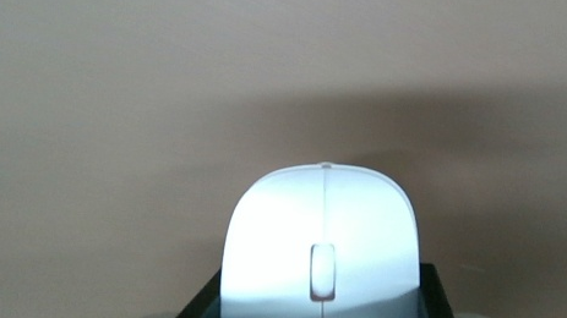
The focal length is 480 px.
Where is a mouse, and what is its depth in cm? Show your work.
Location: (320, 262)
Edges: (221, 279), (419, 279)
Apparent span = 419 - 221 = 198 px
Actual span ~ 5.7 cm
Distance = focal length * actual span / apparent span = 480 * 5.7 / 198 = 13.8 cm
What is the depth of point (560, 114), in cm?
20.0
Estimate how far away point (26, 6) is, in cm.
19.0
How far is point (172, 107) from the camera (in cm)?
19.7
